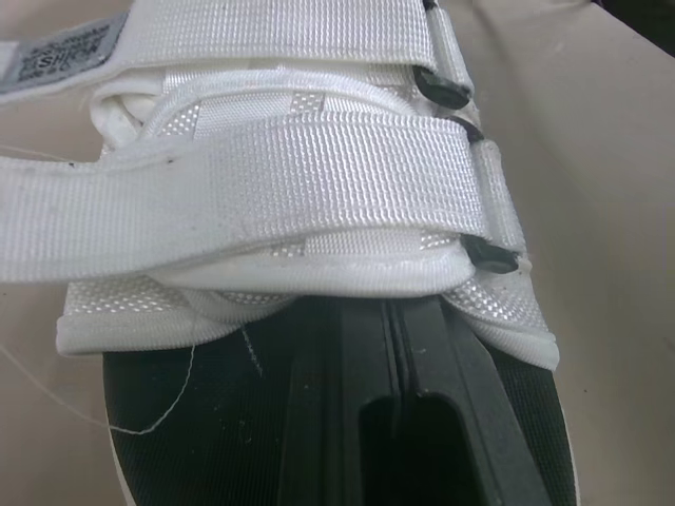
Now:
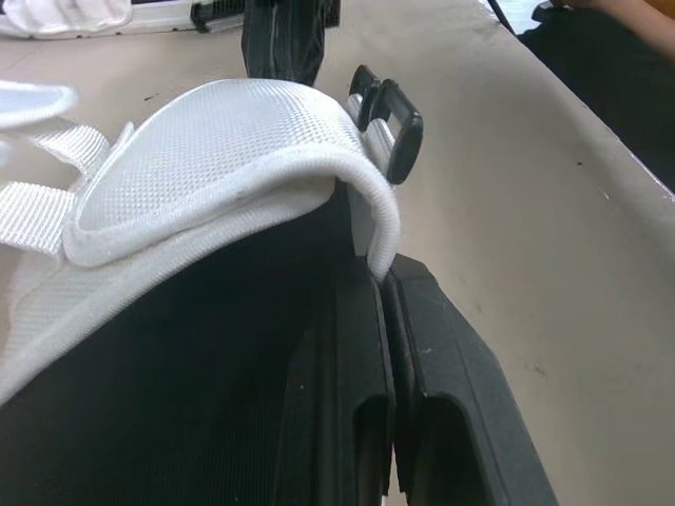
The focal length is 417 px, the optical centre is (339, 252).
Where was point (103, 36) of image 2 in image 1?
out of view
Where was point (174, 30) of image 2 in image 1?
out of view
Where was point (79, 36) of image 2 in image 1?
out of view
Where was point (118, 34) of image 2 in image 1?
out of view
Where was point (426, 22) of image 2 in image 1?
out of view
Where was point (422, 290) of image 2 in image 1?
on the gripper
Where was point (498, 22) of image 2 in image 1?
out of view
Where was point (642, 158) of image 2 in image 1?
out of view
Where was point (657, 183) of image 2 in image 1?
out of view
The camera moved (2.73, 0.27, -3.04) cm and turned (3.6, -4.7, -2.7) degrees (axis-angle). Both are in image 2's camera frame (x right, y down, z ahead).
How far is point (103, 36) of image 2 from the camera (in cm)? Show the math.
In image 1: out of view, so can't triangulate
Depth: about 34.9 cm
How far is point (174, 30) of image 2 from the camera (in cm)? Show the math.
In image 1: out of view, so can't triangulate
Depth: about 34.7 cm
